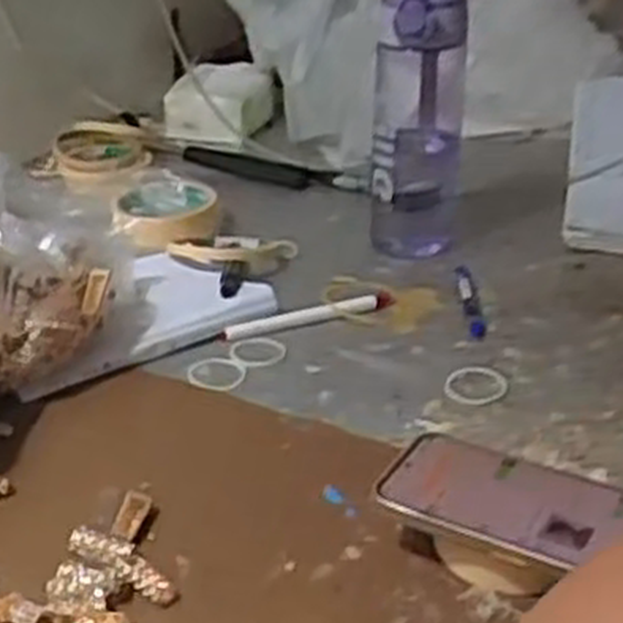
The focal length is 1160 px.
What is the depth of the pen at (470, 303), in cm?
85.8
